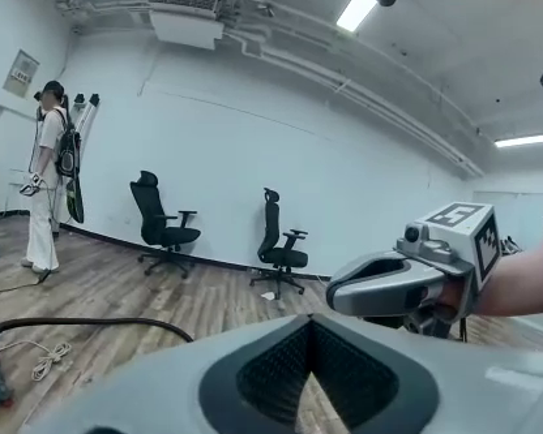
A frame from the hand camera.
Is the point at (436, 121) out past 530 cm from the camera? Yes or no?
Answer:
no
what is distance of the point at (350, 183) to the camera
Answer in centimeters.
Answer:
About 282.8 cm from the camera.
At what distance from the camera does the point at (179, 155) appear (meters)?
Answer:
The camera is 2.535 m from the point at (179, 155).
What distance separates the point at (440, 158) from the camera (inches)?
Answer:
121.0 in.
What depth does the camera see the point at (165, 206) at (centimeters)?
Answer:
Somewhere near 252.4 cm.
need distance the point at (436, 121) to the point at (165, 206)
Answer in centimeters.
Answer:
Just about 464.8 cm.
